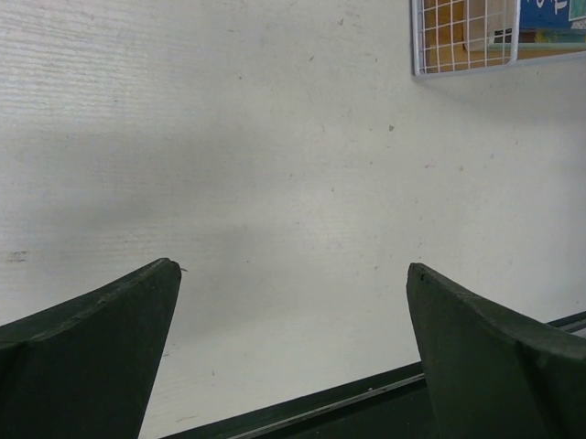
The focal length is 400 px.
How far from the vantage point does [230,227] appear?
26.3 cm

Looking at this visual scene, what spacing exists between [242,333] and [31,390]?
0.220 m

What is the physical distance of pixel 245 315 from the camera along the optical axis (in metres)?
0.284

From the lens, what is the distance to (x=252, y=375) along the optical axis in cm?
29.8

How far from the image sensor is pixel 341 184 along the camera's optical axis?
0.297 meters

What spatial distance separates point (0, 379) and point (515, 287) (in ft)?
1.610

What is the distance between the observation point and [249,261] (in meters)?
0.275

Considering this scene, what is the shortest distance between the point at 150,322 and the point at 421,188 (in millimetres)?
270

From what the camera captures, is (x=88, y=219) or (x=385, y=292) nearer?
(x=88, y=219)

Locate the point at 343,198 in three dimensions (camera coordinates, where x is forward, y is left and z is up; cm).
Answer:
(30.1, -3.9, 1.6)

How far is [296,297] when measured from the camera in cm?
30.1

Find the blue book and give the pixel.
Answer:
[578, 13]

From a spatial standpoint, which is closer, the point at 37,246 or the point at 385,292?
the point at 37,246

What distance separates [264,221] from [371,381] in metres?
0.199

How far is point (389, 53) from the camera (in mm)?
291

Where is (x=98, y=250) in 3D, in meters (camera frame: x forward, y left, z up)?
(0.228, 0.111, -0.018)

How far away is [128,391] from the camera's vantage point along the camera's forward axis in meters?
0.110
